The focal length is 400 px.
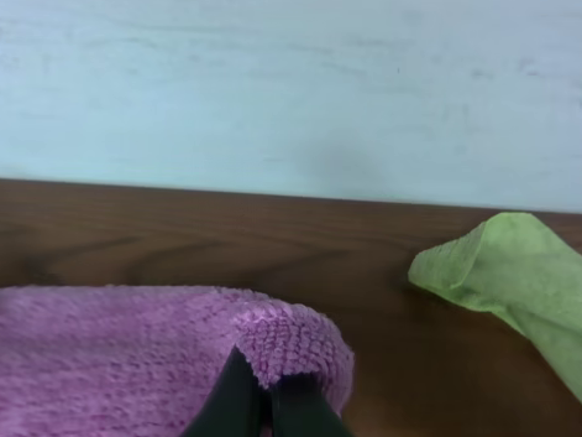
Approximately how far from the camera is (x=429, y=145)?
408 mm

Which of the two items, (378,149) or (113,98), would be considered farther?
(378,149)

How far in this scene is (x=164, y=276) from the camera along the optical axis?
1.185 ft

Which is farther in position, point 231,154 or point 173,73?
point 231,154

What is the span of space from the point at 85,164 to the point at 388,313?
350 millimetres

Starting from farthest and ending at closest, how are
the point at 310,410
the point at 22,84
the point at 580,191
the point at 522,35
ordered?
the point at 580,191 > the point at 22,84 > the point at 522,35 > the point at 310,410

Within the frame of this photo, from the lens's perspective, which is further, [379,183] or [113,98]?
[379,183]

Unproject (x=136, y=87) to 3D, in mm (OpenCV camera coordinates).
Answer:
(-146, -124, 367)

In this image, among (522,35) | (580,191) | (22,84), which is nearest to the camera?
(522,35)

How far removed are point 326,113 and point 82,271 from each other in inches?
10.77

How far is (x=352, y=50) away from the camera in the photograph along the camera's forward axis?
0.341 meters

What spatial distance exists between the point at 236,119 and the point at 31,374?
30.7cm

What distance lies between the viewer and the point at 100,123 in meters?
0.393

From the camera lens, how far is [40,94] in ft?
1.216

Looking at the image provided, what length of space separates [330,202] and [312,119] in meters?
0.091

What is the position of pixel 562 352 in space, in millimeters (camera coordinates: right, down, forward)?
(211, 104, 328)

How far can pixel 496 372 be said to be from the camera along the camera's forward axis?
33.0 centimetres

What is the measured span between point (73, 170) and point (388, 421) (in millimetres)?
400

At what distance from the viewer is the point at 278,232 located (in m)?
0.402

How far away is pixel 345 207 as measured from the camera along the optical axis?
428 mm

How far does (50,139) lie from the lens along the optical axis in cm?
40.6

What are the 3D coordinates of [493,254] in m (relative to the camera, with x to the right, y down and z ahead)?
(0.173, 0.031, 0.358)

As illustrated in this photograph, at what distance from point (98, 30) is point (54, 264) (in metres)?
0.215
